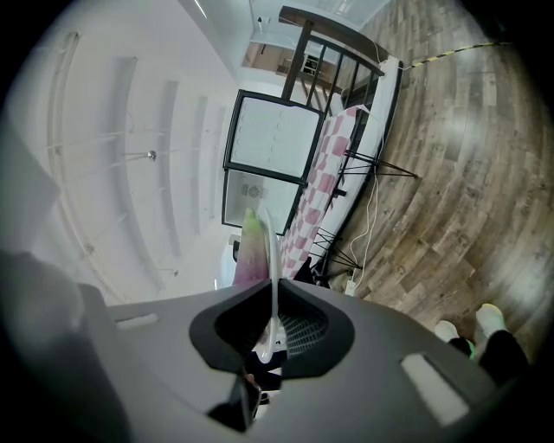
[request] Could you tell me how far apart the spot at x=323, y=228 and the spot at x=200, y=123 really are?
[reply] Going straight from the spot at x=323, y=228 to the spot at x=200, y=123 covers 4.42 metres.
[request] How big is the depth gap between the spot at x=359, y=267 and the spot at x=308, y=111?
[reply] The camera's distance to the spot at x=359, y=267 is greater than its distance to the spot at x=308, y=111 by 0.54 metres.
[request] What's the distance from my viewpoint to the spot at x=323, y=228?
[reply] From the viewpoint of this photo, the spot at x=323, y=228 is 1.71 metres away.
